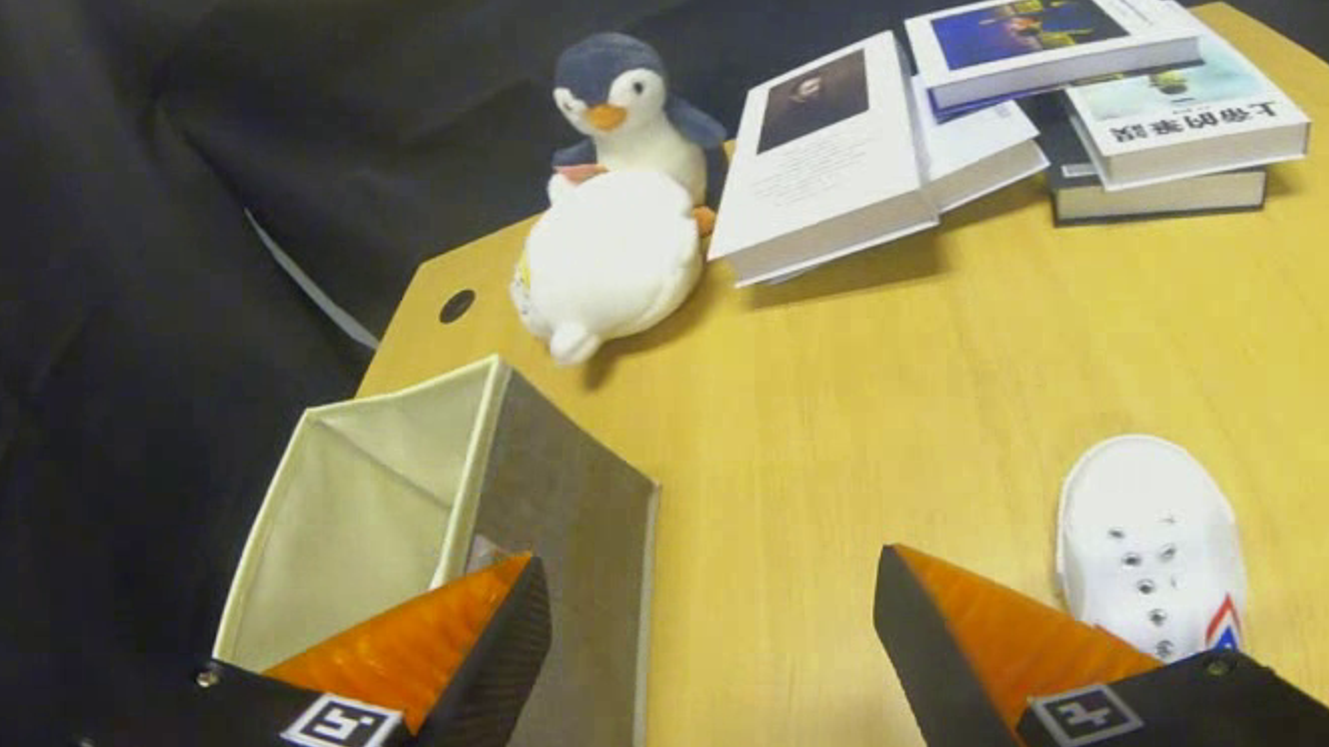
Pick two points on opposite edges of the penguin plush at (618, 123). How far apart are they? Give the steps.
Physical span ≈ 15.5 cm
Edges: (558, 110), (722, 147)
Span in pixels = sqrt((722 - 558)^2 + (147 - 110)^2) = 168 px
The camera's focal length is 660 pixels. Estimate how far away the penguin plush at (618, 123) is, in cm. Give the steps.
Depth = focal length * physical span / span in pixels = 660 * 15.5 / 168 = 60.9 cm
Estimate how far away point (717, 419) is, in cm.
46.0
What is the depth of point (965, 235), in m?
0.466
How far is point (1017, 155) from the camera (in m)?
0.430
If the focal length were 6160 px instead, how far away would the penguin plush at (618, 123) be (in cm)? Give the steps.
Depth = focal length * physical span / span in pixels = 6160 * 15.5 / 168 = 568.3 cm
